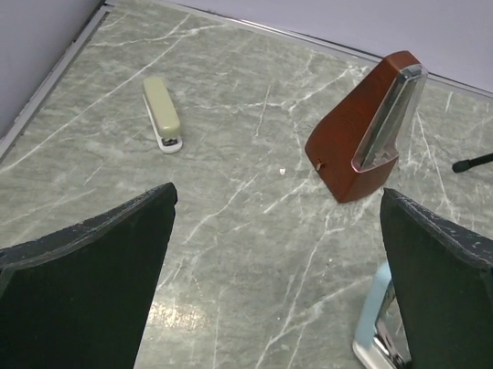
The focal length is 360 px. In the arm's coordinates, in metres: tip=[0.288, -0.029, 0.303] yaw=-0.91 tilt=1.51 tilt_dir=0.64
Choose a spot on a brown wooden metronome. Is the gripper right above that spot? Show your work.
Brown wooden metronome: pixel (352, 153)
Where the gripper would land: (210, 321)
Gap right in the image ≈ 0.139 m
Gap up in the image ≈ 0.185 m
Image right, in the arm's axes = (cos(yaw), sin(yaw)) = (cos(-0.91), sin(-0.91)) = (0.614, -0.790)
Image up, in the arm's axes = (-sin(yaw), cos(yaw)) = (0.790, 0.614)
Move = gap right × image right + gap up × image up = 0.139 × (0.614, -0.790) + 0.185 × (0.790, 0.614) = (0.231, 0.004) m
Target = tip + move = (0.288, -0.029) + (0.231, 0.004) = (0.519, -0.025) m
Length of the move = √(0.231² + 0.004²) = 0.231 m
Lined up (within 0.02 m)? 0.231 ≥ 0.02, so no
